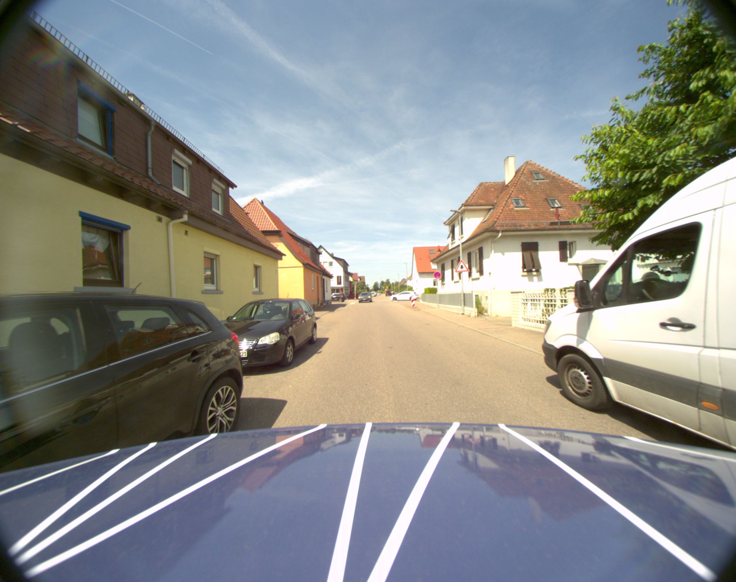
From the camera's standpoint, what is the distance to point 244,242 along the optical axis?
407 inches

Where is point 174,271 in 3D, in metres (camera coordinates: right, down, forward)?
(-5.24, -0.61, 6.94)

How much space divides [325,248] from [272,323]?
5180cm

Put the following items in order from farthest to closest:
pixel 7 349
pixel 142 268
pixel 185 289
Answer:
pixel 185 289 → pixel 142 268 → pixel 7 349

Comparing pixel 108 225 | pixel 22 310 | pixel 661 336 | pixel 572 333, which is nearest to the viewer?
pixel 661 336

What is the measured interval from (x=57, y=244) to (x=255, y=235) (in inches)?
379

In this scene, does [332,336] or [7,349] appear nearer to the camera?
[7,349]

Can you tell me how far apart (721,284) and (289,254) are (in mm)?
20624

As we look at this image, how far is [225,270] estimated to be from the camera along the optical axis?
30.6 ft

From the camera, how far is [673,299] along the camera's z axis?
7.54 ft

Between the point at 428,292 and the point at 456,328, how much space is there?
15912 mm

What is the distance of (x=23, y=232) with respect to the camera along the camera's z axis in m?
3.93

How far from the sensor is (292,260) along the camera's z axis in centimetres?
2026

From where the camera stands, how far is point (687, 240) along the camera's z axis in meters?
2.16

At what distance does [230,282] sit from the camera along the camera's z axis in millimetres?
9647

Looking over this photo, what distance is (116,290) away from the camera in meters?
5.46

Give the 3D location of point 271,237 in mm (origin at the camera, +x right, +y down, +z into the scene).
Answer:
(-7713, -4407, 20292)

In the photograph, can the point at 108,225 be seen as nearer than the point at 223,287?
Yes

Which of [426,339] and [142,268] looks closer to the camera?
[142,268]

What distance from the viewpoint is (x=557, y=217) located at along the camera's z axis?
47.8 ft

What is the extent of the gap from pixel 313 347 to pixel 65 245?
5435mm

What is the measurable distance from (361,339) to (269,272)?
7.02 metres

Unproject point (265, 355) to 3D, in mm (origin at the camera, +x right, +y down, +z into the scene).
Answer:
(-1965, 1168, 4889)
